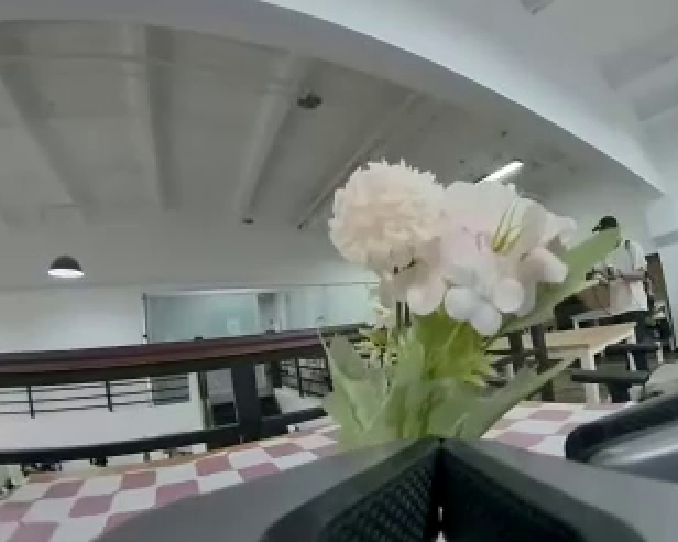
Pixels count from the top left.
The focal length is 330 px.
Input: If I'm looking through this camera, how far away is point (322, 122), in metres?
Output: 4.10 m
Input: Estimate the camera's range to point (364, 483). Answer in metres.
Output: 0.08 m
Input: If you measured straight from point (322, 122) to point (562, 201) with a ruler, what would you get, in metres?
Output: 4.10 m
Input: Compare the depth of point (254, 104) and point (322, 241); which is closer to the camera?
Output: point (254, 104)
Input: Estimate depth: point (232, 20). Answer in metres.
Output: 1.26 m
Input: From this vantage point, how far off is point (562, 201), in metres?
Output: 4.74 m
